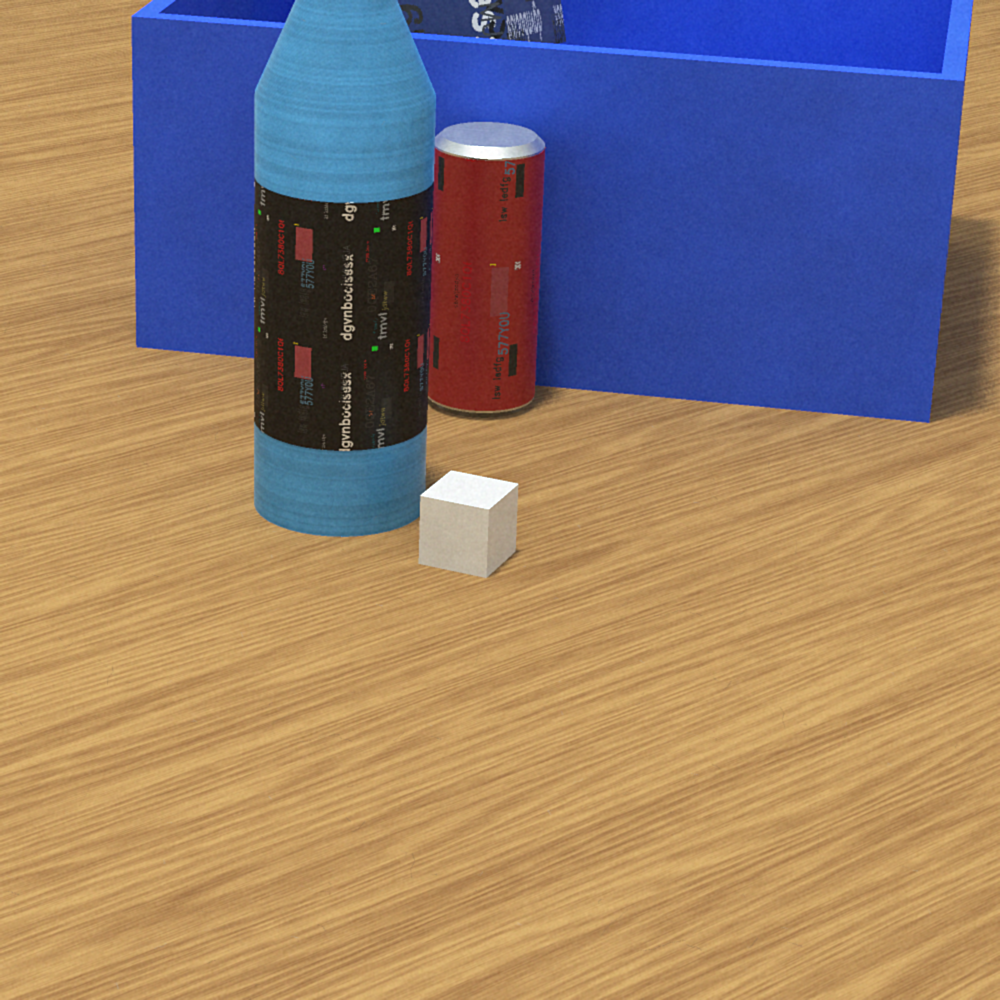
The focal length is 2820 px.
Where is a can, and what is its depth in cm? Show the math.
Pixel: (485, 268)
Opposite edges: (482, 417), (490, 122)
Span in the image = √((490 − 482)² + (417 − 122)²) = 295 px
Real span ≈ 14.0 cm
Depth = focal length × real span / span in the image = 2820 × 14.0 / 295 = 133.8 cm
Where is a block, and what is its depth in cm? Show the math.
Pixel: (468, 523)
Opposite edges: (465, 573), (470, 474)
Span in the image = √((470 − 465)² + (573 − 474)²) = 99 px
Real span ≈ 4.4 cm
Depth = focal length × real span / span in the image = 2820 × 4.4 / 99 = 125.3 cm
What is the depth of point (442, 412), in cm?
136.3
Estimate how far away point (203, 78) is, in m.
1.37
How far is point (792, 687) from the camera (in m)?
1.10
